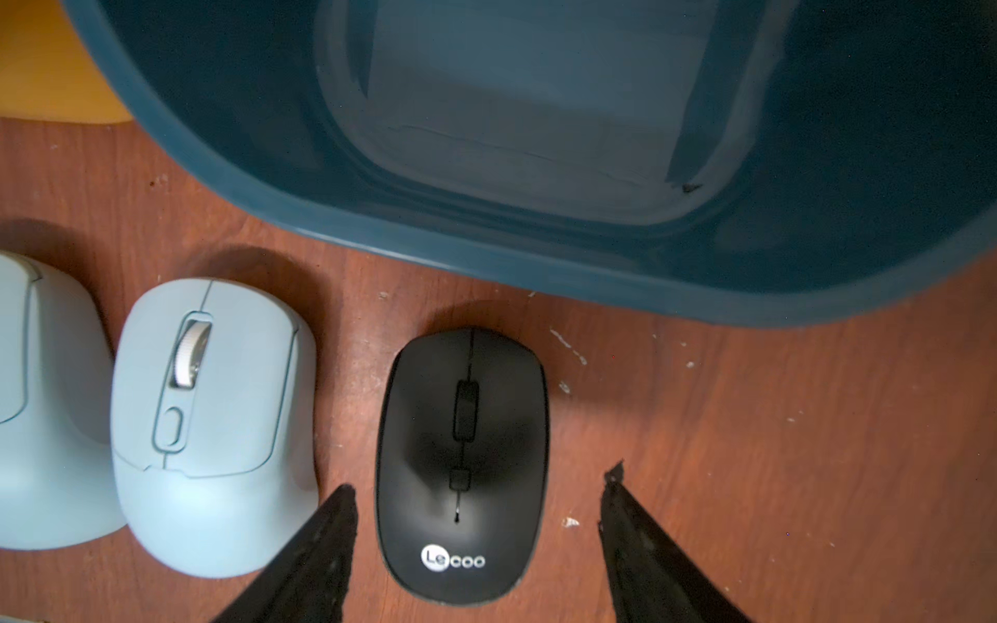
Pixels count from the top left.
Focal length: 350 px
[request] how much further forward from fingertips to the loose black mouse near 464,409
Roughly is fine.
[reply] 2 cm in the pointing direction.
